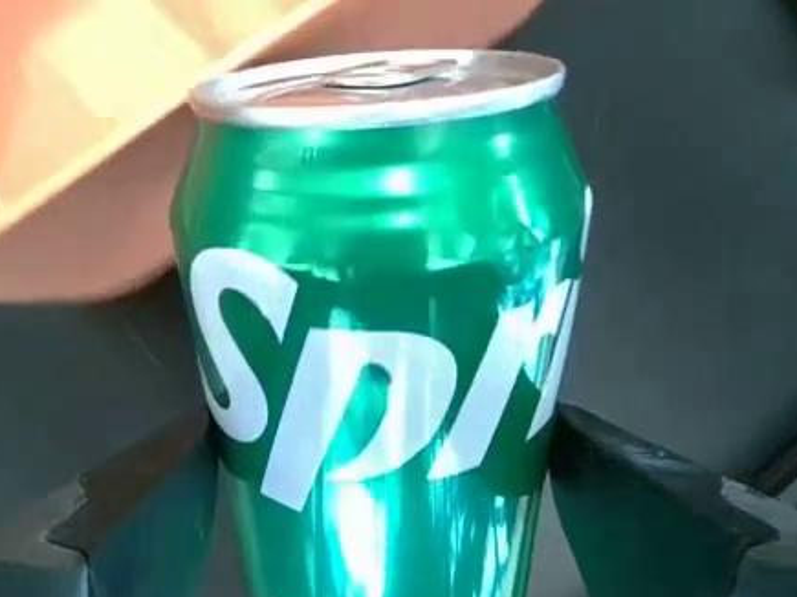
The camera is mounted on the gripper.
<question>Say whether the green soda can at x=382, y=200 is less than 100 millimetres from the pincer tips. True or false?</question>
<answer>True</answer>
